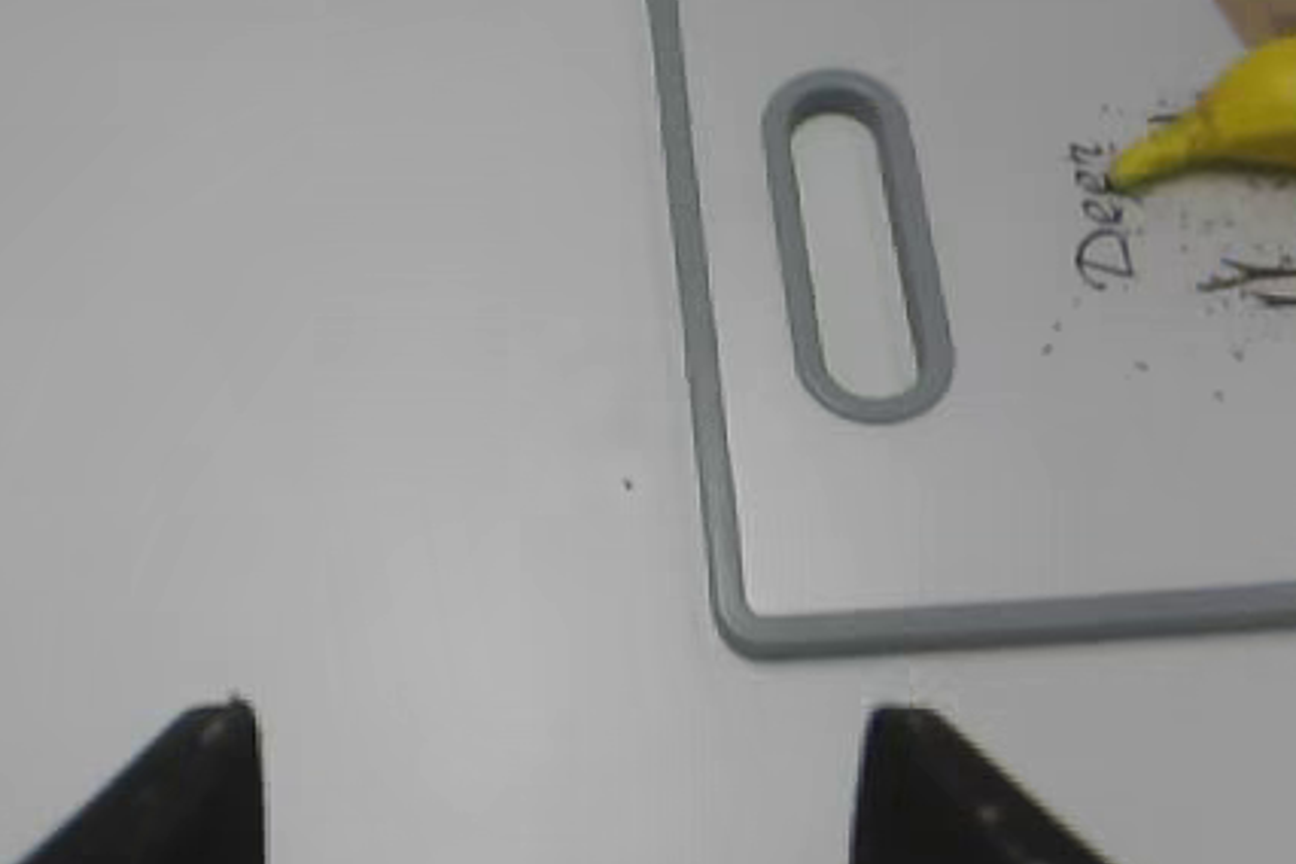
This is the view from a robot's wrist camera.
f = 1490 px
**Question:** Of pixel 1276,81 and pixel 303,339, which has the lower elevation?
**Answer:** pixel 303,339

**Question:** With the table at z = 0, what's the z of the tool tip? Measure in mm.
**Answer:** 230 mm

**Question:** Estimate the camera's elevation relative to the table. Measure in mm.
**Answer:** 352 mm

